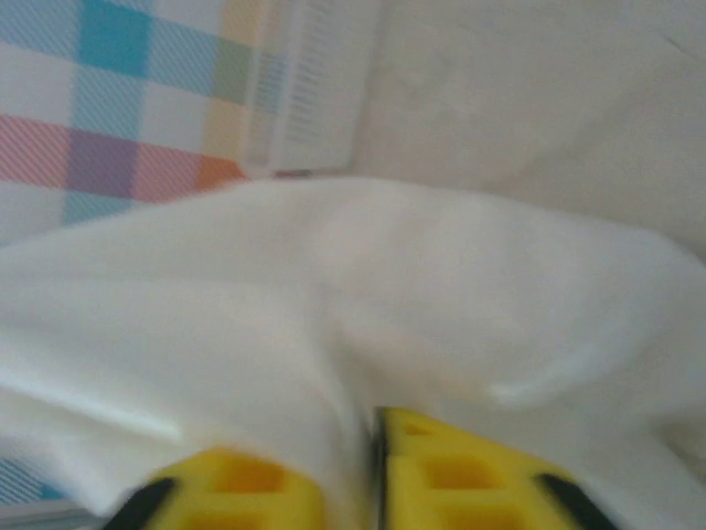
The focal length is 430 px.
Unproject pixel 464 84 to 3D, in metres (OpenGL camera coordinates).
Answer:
(0.096, 0.150, -0.354)

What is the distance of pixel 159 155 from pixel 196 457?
2.166ft

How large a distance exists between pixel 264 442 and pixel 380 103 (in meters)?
0.47

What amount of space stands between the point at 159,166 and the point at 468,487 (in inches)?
26.67

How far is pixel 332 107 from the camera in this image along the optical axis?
19.49 inches

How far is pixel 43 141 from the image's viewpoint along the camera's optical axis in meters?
0.58

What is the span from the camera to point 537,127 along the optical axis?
0.28 meters

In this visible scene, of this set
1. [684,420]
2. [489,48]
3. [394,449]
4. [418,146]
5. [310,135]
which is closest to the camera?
[394,449]

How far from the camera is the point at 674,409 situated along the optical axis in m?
0.18

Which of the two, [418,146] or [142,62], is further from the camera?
[142,62]

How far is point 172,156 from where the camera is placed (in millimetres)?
652

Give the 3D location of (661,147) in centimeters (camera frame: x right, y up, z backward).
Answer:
(15.5, 5.9, -21.1)

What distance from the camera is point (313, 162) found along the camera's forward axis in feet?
1.65

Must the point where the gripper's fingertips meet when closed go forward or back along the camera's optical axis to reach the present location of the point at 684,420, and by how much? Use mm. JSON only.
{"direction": "forward", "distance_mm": 87}

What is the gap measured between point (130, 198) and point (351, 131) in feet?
1.17

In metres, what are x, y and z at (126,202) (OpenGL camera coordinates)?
(-0.330, 0.095, -0.643)

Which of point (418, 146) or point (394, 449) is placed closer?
point (394, 449)

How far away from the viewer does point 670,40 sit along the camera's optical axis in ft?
0.70

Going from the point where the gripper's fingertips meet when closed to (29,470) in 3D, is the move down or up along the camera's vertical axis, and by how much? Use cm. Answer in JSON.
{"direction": "down", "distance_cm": 29.3}

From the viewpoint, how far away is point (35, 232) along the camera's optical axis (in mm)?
607

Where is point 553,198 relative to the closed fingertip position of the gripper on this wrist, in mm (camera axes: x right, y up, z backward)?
(125, 77, -172)

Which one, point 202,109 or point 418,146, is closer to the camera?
point 418,146

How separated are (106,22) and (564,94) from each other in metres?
0.60

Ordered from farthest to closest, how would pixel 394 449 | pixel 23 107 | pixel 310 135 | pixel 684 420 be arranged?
pixel 23 107 → pixel 310 135 → pixel 684 420 → pixel 394 449

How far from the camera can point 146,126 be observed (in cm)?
62.8

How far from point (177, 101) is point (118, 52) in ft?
0.30

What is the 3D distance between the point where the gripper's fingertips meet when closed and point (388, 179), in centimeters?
38.2
